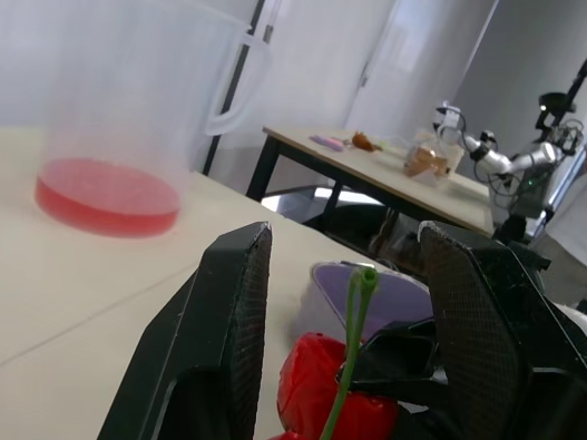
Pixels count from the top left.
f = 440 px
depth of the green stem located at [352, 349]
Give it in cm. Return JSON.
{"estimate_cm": 9.5}
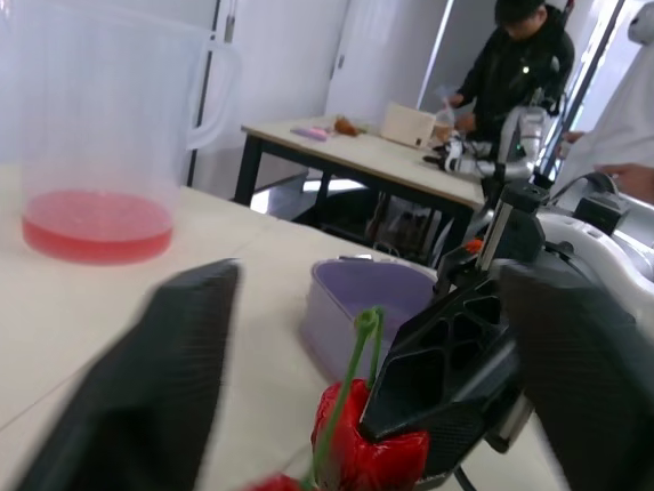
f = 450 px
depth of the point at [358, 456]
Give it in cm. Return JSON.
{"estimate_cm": 9.0}
